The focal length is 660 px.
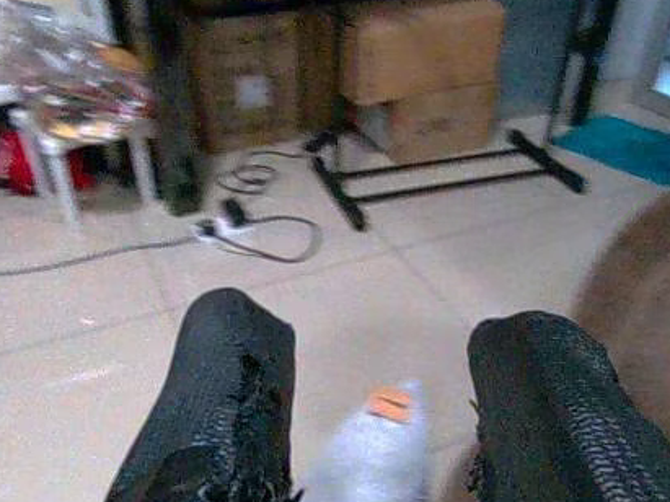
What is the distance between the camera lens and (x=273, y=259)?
154.2 centimetres

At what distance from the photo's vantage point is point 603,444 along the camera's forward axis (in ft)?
0.213

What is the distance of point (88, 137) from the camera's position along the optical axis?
1.510 metres

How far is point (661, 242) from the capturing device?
0.607 m

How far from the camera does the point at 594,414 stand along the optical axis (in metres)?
0.068

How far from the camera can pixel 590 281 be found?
0.656 metres

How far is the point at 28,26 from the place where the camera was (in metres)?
1.527

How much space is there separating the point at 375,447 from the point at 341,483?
2.04 inches

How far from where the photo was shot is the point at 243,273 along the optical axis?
4.926ft

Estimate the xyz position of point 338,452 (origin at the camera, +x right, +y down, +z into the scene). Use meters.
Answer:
(0.004, 0.212, 0.690)

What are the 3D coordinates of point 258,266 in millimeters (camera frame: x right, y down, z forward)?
(-174, 37, 1519)

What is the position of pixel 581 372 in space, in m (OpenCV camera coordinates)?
(0.028, 0.014, 0.076)

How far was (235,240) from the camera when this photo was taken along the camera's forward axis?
1595mm
